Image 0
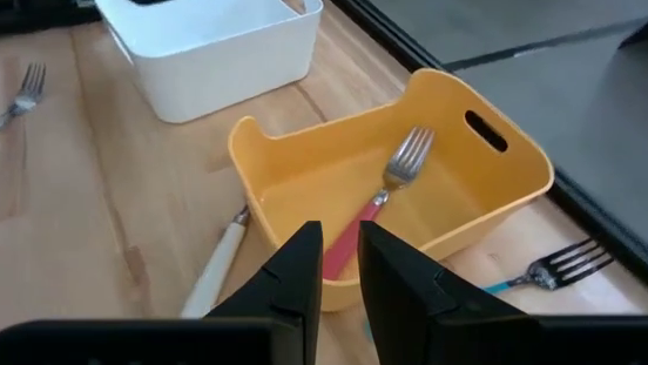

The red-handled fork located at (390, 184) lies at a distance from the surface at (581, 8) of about 302.2 cm.
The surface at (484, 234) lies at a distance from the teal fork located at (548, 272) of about 6.0 cm.
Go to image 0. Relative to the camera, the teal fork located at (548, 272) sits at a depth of 29.6 cm.
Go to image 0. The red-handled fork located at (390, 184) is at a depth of 33.6 cm.
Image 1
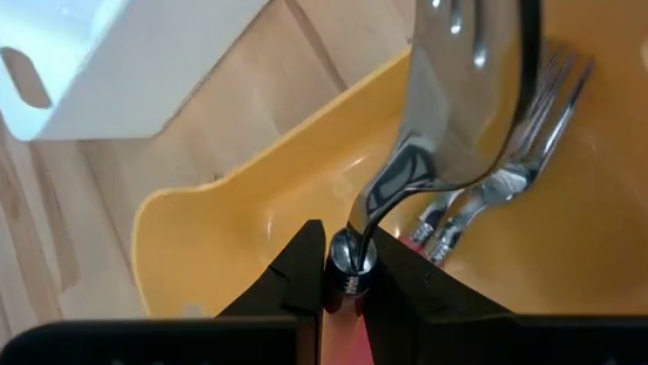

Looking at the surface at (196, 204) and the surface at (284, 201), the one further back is the surface at (284, 201).
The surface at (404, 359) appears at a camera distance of 7.2 cm.
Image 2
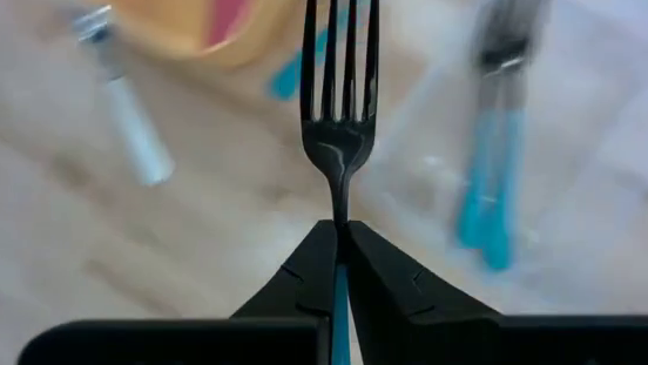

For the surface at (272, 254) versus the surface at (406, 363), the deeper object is the surface at (272, 254).
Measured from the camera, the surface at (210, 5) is 28.4 cm away.
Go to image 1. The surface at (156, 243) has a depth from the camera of 16.5 cm.
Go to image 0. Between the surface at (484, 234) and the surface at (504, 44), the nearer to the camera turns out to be the surface at (484, 234).
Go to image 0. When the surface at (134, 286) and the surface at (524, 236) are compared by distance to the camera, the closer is the surface at (134, 286).
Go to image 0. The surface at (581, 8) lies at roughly 257.3 cm from the camera.
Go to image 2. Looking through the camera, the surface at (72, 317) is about 29.2 cm away.
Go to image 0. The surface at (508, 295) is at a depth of 28.7 cm.
